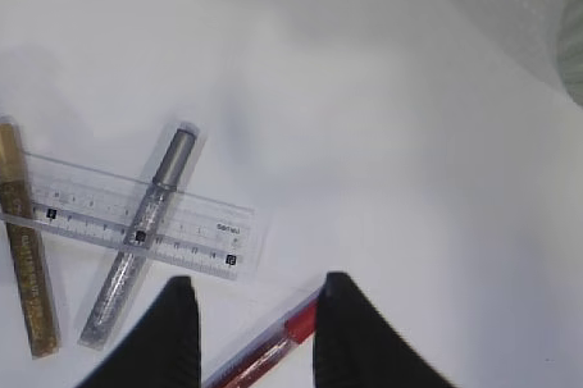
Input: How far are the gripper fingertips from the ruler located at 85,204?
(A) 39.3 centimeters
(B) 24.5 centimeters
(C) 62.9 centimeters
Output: (B)
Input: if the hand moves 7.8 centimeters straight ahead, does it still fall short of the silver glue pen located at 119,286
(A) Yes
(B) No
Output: (A)
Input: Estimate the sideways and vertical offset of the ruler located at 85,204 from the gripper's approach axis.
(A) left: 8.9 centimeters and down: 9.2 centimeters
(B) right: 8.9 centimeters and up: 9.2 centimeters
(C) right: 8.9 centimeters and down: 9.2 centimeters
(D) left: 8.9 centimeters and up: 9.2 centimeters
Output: (A)
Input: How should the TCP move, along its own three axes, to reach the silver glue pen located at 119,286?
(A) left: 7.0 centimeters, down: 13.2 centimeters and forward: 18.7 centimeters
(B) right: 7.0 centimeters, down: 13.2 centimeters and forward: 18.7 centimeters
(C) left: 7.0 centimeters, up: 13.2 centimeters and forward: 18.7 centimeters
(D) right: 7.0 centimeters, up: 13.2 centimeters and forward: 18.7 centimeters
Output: (A)
